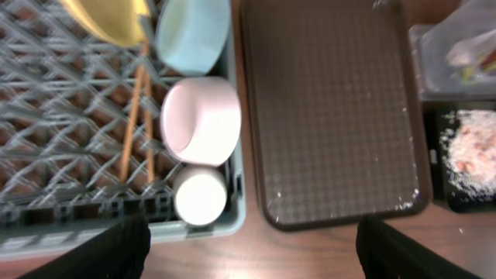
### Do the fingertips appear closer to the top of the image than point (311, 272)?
yes

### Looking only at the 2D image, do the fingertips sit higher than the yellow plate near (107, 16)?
no

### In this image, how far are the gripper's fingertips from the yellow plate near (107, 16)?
12.8 in

